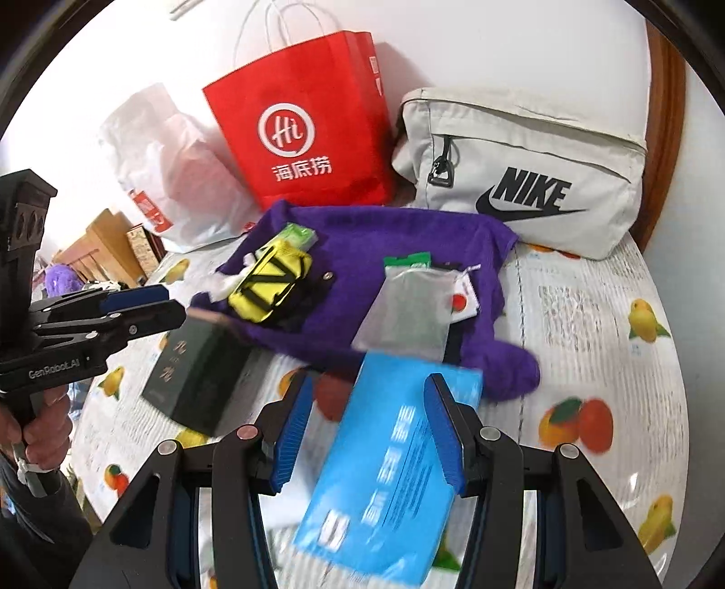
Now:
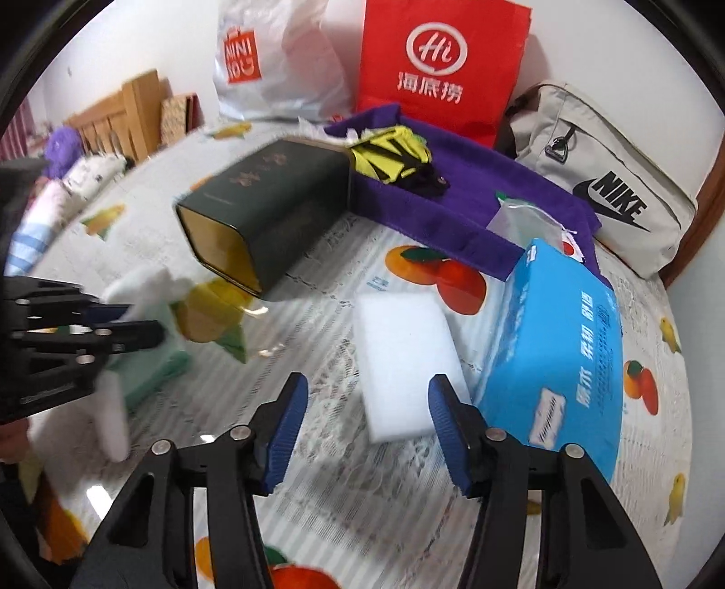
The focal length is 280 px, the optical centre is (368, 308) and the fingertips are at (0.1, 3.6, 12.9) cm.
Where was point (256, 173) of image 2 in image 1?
[171, 366]
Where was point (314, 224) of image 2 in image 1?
[223, 382]
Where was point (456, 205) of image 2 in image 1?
[338, 304]
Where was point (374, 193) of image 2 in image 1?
[257, 338]
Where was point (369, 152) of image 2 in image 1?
[256, 282]
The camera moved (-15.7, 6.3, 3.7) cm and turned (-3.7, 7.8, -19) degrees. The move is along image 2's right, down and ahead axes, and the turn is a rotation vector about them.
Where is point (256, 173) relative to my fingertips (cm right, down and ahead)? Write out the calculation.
Match in image 1: (171, 366)
Lens distortion: too large to triangulate
Depth by eye ≈ 16.1 cm
Right of the camera ≈ -7.5 cm
Down from the camera ≈ -9.0 cm
Offset = (right, down, depth) - fingertips = (-7.5, -9.0, 16.1) - (0.1, 3.6, 12.9) = (-7.6, -12.6, 3.2) cm
Would the fingertips close on that exact spot? no
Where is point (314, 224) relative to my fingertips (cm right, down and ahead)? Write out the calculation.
Match in image 1: (223, 382)
Lens distortion: too large to triangulate
Depth by eye ≈ 19.5 cm
Right of the camera ≈ -3.9 cm
Down from the camera ≈ -6.1 cm
Offset = (right, down, depth) - fingertips = (-3.9, -6.1, 19.5) - (0.1, 3.6, 12.9) = (-4.0, -9.7, 6.6) cm
Would the fingertips close on that exact spot? no
